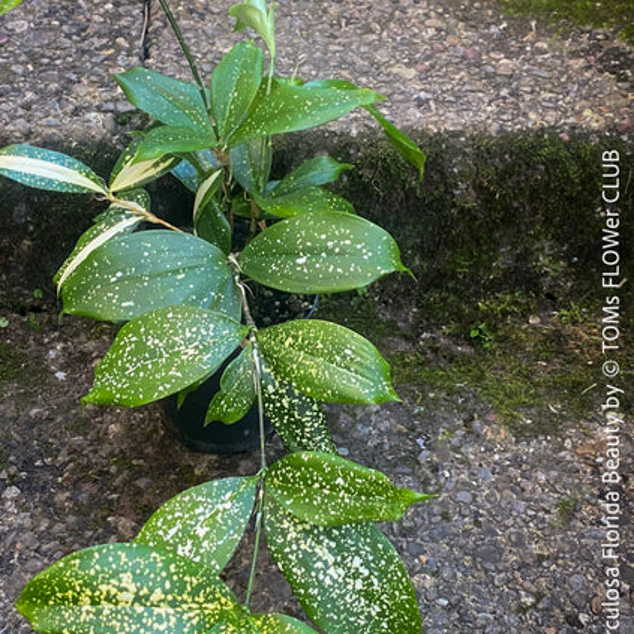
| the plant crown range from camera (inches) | 26.6 |
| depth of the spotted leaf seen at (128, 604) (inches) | 22.9 |
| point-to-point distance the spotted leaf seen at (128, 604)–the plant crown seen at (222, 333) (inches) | 6.6 |
